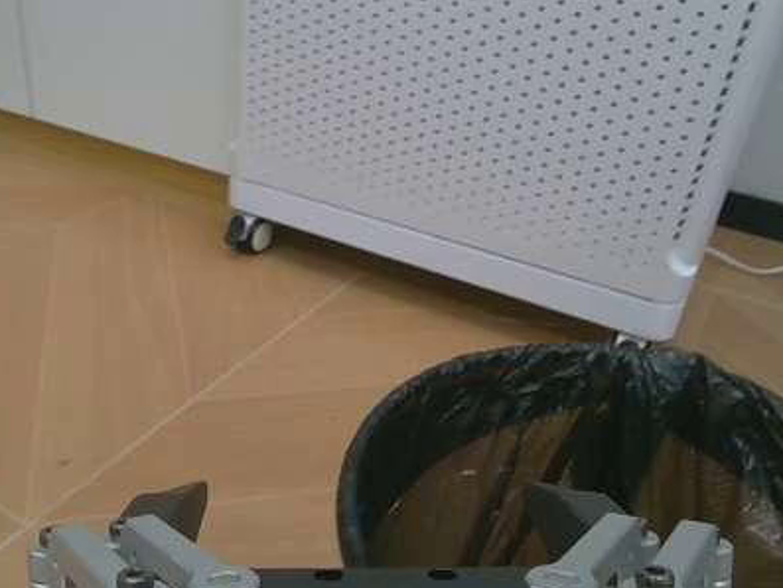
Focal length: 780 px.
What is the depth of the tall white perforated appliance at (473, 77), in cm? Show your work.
Actual span ≈ 55.2 cm
Edges: (246, 68), (760, 89)
Span in the image = √((760 - 246)² + (89 - 68)²) = 514 px
Depth = focal length · actual span / span in the image = 780 · 55.2 / 514 = 83.8 cm
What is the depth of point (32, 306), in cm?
87.3
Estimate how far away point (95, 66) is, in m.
1.124
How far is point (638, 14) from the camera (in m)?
0.693
